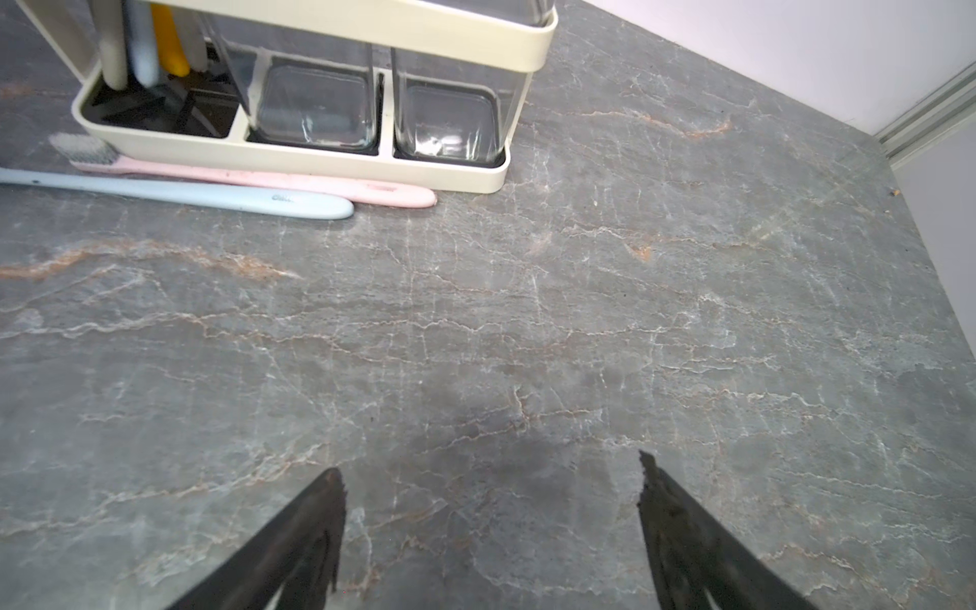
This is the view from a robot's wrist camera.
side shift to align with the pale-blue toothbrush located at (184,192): 16.1 cm to the left.
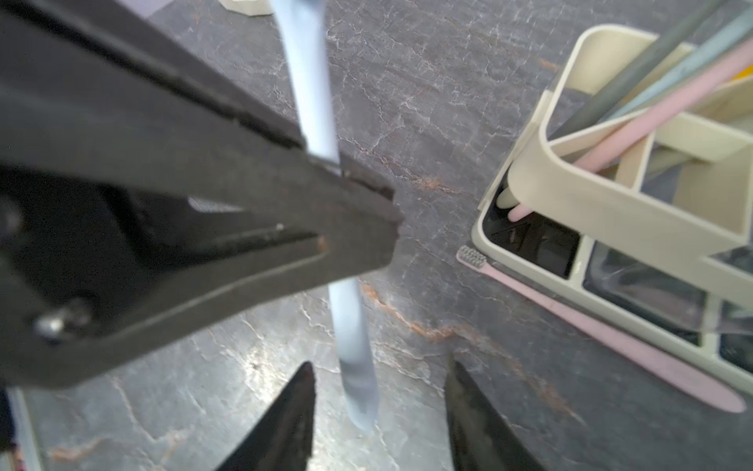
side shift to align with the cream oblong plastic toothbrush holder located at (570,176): 7.4 cm to the right.
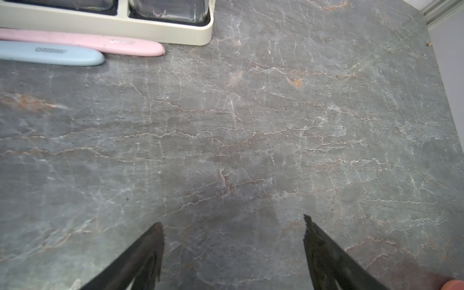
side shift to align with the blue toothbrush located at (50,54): 14.1 cm to the left.
